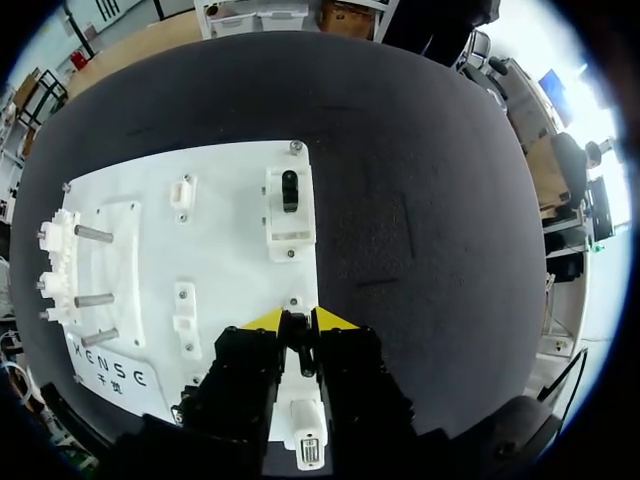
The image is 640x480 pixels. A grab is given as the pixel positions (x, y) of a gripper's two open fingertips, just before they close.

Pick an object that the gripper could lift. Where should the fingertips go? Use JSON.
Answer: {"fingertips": [[165, 200], [203, 195]]}

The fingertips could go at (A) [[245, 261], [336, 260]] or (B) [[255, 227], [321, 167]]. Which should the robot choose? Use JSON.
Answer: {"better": "B", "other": "slips"}

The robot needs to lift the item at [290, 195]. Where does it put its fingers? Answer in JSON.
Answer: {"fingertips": [[248, 207], [331, 205]]}

